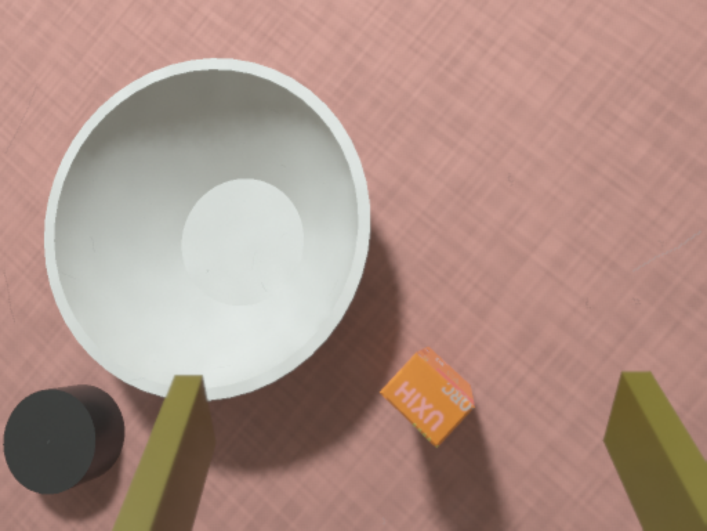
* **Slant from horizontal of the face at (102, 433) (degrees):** 90
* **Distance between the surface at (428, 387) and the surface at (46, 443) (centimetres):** 16.6
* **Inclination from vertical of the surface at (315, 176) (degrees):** 39
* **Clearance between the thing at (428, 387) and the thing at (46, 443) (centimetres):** 12.3
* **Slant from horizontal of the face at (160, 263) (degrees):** 47
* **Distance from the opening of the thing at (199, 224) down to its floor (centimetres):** 4.2
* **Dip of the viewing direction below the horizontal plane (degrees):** 78
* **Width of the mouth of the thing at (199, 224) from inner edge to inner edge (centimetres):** 11.5
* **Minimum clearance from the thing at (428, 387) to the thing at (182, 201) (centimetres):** 2.6
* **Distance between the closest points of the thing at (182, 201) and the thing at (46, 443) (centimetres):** 3.5
